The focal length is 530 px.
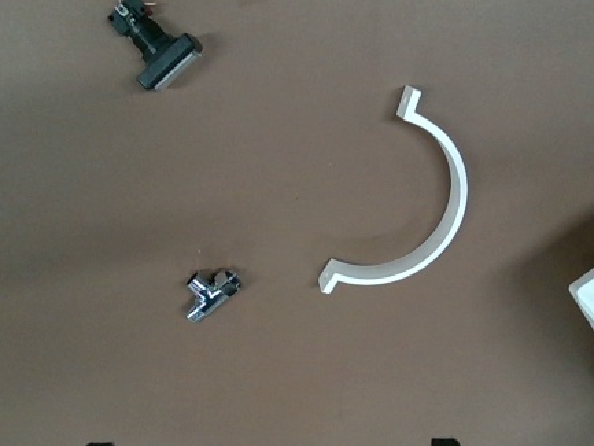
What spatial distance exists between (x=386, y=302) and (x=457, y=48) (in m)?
0.238

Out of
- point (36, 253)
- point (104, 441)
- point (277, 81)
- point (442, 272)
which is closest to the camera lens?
point (277, 81)

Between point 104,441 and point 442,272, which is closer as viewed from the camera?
point 442,272

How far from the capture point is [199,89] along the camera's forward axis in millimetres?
431

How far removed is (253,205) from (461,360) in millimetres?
279

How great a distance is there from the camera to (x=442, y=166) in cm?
47.0

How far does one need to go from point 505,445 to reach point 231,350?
1.141ft

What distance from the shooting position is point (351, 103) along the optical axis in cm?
44.5

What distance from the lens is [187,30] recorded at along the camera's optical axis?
0.414 metres

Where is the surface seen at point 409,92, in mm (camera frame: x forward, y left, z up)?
(431, -91, 104)

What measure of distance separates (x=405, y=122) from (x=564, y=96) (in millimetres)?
141

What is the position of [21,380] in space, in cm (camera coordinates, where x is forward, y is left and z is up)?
(51.5, 26.9, -15.4)

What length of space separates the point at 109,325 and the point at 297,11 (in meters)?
0.326

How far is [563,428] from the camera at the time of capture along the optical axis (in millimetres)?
600

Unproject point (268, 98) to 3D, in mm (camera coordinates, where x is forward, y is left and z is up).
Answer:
(437, 23, 101)

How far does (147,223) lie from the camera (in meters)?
0.467

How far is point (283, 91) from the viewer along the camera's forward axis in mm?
437

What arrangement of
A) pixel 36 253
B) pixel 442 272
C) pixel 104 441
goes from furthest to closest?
1. pixel 104 441
2. pixel 442 272
3. pixel 36 253

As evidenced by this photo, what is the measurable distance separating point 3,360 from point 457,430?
1.582 feet

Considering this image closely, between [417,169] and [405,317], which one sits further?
[405,317]

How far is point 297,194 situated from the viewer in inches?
18.48

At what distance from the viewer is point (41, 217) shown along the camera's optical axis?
0.458 metres

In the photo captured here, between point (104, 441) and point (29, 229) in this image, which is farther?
point (104, 441)
